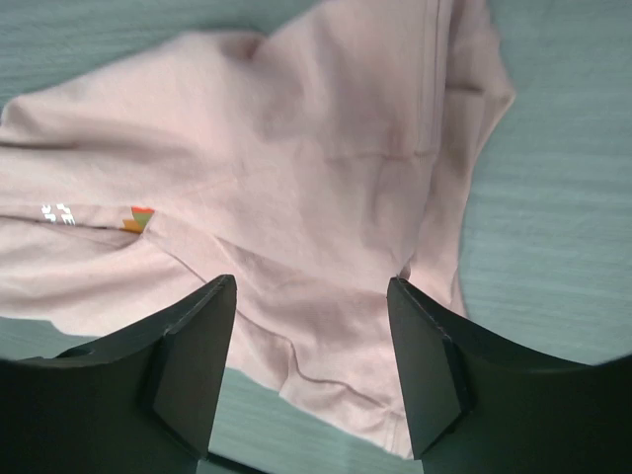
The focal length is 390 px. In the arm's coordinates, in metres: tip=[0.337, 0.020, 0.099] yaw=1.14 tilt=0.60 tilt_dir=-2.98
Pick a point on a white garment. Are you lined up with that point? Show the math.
White garment: at (297, 160)
Spot straight below the gripper: (342, 243)
Offset right in the picture ~ -0.022 m
Offset up in the picture ~ 0.038 m
Picture right, in the arm's axes = (cos(yaw), sin(yaw)) = (cos(1.14), sin(1.14)) = (0.418, 0.909)
Picture up, in the arm's axes = (-sin(yaw), cos(yaw)) = (-0.909, 0.418)
Move = offset right * picture right + offset up * picture up = -0.022 * (0.418, 0.909) + 0.038 * (-0.909, 0.418) = (-0.044, -0.004) m
Goal = tip + move = (0.337, 0.020) + (-0.044, -0.004) = (0.293, 0.016) m
Length of the move = sqrt((-0.044)**2 + (-0.004)**2) = 0.044 m
Lined up (within 0.02 m)? 0.044 >= 0.02, so no
